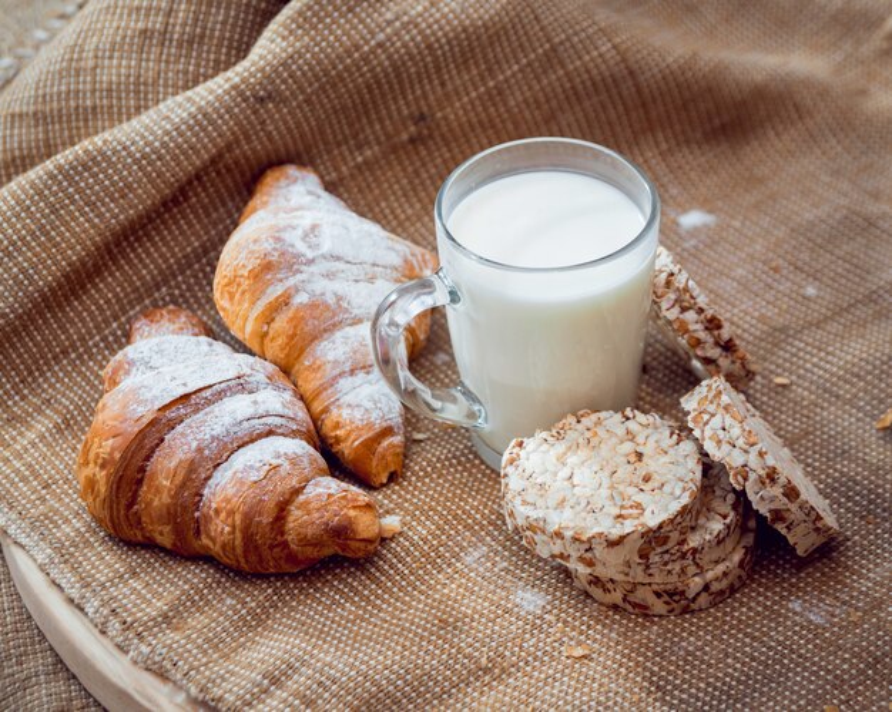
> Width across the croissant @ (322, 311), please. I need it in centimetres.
About 8.4 cm
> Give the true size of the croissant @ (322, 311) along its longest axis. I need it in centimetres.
About 13.5 cm
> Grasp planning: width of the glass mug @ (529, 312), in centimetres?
About 8.8 cm
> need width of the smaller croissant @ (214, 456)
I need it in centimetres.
About 7.8 cm
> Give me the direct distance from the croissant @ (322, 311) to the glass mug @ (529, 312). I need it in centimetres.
About 10.9 cm
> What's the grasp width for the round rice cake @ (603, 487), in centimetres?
About 7.0 cm
